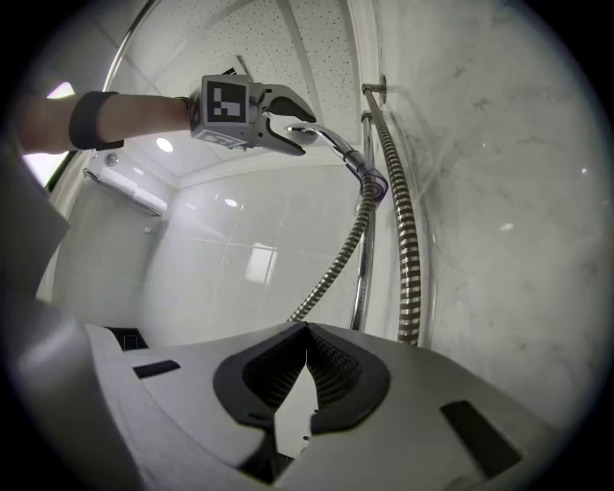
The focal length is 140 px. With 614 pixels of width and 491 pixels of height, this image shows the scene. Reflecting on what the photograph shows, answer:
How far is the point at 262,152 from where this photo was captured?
2.023ft

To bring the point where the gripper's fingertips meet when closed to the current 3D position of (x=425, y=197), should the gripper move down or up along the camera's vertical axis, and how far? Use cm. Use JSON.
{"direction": "up", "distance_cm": 10.2}

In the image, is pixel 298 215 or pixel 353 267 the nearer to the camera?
pixel 353 267

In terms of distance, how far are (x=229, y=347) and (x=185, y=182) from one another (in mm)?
1326

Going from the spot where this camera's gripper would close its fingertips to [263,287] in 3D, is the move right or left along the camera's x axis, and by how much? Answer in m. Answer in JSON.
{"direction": "left", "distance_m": 0.150}

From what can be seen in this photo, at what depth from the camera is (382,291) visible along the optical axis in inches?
10.01

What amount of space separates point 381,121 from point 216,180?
0.935 meters

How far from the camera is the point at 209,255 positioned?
1.928ft

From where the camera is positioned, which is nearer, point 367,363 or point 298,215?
point 367,363

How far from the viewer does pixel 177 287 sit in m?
0.597

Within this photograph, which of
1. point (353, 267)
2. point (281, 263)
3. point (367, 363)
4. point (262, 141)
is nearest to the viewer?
point (367, 363)

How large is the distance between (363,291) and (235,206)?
67.1 centimetres

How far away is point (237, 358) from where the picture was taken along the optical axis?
5.6 centimetres

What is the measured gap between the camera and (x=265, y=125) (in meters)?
0.172

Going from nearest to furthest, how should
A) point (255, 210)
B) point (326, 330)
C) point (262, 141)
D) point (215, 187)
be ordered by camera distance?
point (326, 330), point (262, 141), point (255, 210), point (215, 187)

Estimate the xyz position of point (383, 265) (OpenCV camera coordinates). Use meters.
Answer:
(0.152, 0.033, 0.277)

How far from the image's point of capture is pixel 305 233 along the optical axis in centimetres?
49.7

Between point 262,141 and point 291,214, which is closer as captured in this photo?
point 262,141

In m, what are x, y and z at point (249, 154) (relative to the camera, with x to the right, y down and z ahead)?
(-0.304, -0.485, 0.637)

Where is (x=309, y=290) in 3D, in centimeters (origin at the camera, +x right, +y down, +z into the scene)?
(0.1, 12.6, 43.6)

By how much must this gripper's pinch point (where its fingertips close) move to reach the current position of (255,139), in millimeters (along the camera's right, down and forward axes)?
(-70, -211, 66)

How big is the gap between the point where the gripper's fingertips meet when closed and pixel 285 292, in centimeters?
36.3

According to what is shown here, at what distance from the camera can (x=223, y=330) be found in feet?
1.523

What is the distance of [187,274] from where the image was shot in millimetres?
597

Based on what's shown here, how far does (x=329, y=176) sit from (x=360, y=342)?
58.9 centimetres

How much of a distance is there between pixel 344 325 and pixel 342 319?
0.018 meters

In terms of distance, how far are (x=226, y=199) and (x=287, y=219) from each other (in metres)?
0.394
